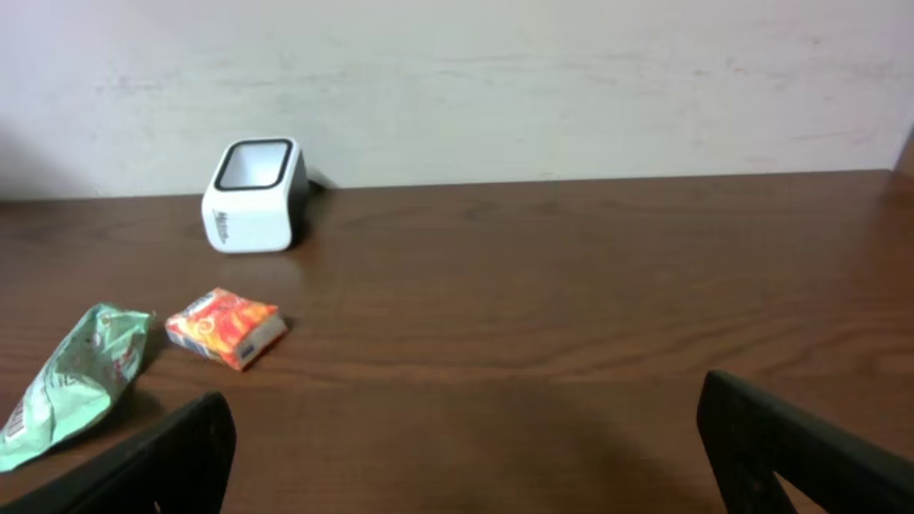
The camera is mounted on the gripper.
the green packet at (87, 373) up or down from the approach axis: down
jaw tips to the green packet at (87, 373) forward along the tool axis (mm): 160
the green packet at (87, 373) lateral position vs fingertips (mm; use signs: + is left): 232
